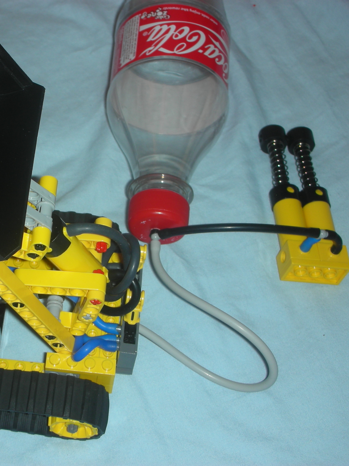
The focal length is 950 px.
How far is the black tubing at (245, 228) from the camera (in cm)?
47.8
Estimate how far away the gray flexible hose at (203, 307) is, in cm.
46.3
